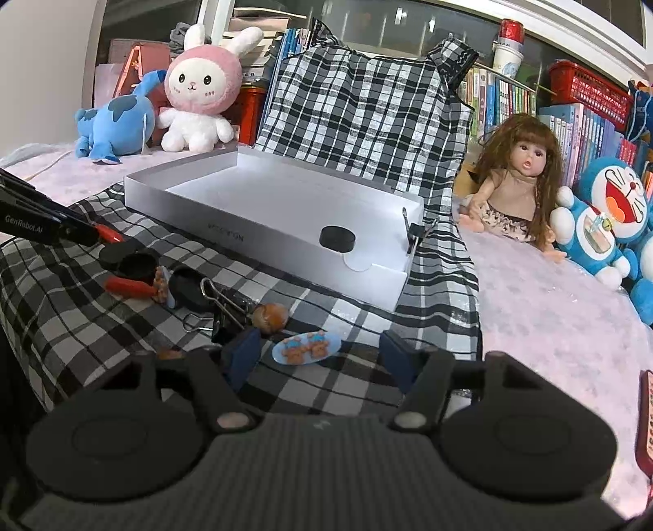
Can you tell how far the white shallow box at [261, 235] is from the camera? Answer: 23.1 cm
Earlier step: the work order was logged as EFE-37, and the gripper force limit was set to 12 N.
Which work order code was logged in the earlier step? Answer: Work order EFE-37.
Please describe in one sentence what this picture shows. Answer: A black gripper faces a checked cloth bearing an open box and a cluster of small items, with toys and rows of books in the background.
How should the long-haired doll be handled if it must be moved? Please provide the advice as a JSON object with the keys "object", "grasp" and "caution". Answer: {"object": "long-haired doll", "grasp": "hold gently around the torso", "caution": "avoid pulling or snagging the hair"}
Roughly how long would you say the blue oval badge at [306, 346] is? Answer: 4.1 cm
